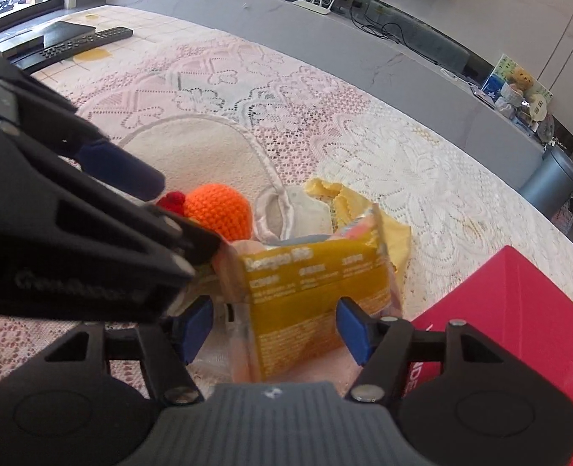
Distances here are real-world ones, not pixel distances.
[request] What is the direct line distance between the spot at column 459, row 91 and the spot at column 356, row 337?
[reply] 1.618 m
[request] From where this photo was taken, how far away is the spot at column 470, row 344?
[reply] 0.076 m
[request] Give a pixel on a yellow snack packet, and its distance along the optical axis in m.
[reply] column 315, row 294, 0.146 m
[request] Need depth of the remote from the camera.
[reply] 0.341 m
